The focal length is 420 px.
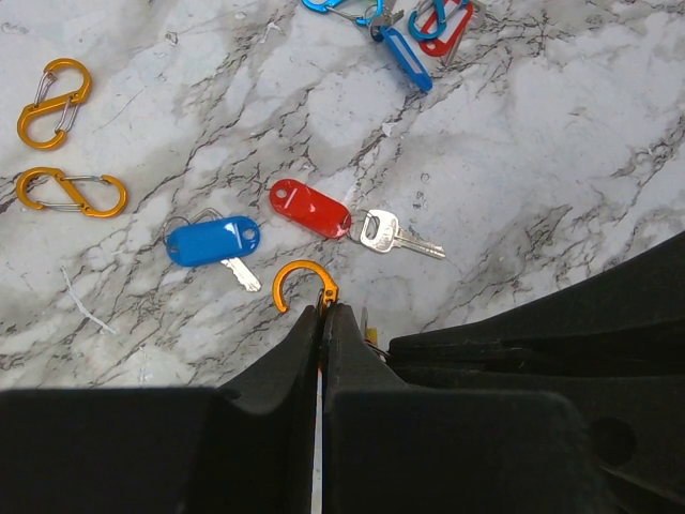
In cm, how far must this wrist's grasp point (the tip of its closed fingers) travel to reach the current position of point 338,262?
9.2

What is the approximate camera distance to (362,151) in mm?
249

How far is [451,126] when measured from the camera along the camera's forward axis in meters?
0.262

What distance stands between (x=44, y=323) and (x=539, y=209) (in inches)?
11.37

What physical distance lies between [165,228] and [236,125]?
7.0cm

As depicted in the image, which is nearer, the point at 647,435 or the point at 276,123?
the point at 647,435

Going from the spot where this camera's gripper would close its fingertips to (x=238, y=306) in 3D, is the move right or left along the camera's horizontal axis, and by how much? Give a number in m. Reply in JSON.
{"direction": "left", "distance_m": 0.051}

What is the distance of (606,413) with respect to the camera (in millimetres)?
74

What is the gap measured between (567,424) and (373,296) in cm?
20.9

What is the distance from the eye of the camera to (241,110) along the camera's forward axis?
23.8 centimetres

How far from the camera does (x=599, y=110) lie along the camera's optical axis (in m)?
0.286

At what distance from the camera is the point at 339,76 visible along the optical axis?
252 mm

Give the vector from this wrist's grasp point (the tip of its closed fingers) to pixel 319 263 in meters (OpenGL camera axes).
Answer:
(-0.008, 0.018, -0.088)

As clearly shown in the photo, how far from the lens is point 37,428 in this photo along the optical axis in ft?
0.103

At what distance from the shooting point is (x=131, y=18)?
232 mm

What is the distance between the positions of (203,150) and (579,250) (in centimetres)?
23.9

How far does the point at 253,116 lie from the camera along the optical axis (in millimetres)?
239

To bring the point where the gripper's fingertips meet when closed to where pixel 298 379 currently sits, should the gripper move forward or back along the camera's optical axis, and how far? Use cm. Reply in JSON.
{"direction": "back", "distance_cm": 6.7}

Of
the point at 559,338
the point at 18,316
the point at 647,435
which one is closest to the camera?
the point at 647,435

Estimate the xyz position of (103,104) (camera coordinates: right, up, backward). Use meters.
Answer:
(-0.131, 0.085, -0.224)

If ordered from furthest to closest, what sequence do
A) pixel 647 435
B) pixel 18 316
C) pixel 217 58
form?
pixel 217 58 > pixel 18 316 > pixel 647 435

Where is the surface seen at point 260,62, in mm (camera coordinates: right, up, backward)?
(-50, 117, -244)

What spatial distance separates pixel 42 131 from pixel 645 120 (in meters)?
0.379

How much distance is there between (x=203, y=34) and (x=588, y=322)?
0.248 meters

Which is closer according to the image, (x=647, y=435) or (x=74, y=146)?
(x=647, y=435)

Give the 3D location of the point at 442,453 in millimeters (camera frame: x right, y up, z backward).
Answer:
(7, -14, -30)

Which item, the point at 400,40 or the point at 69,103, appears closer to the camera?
the point at 69,103
